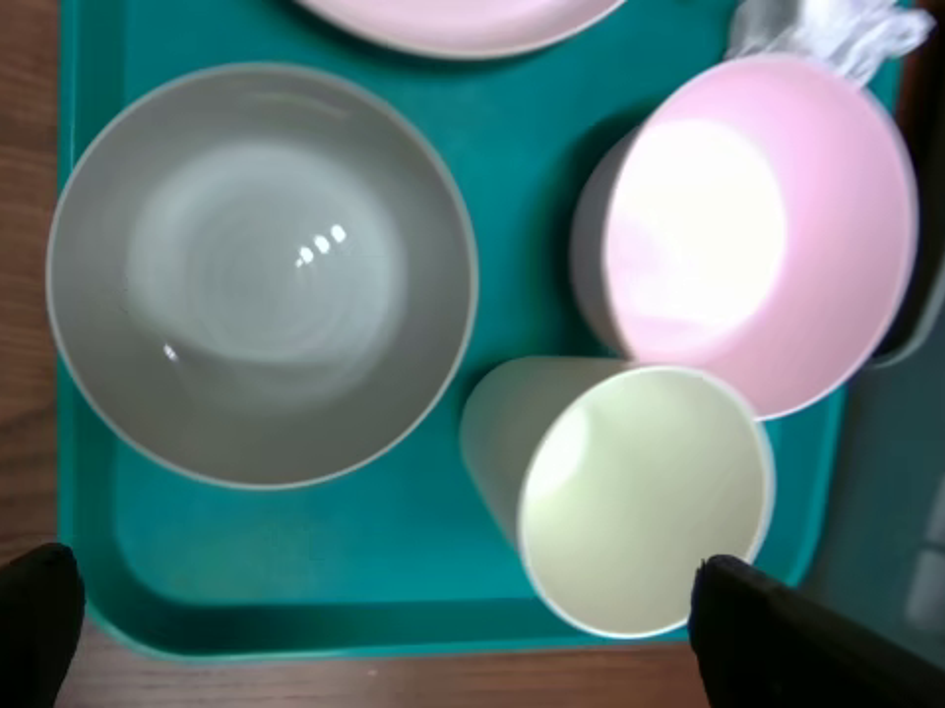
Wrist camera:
Between the pale pink bowl @ (745,227) and the small white cup, the object the gripper's fingertips would have to travel farther to reach is the pale pink bowl.
To line up with the grey-white bowl @ (262,246), the gripper should sidestep left.
On the horizontal axis of the image, the teal tray @ (359,567) is positioned relative to the gripper on the left.
For the small white cup versus the teal tray @ (359,567) in the camera frame, the vertical direction is up.
Sliding the grey-white bowl @ (262,246) over to the small white cup would move it in the image in this vertical direction: down.
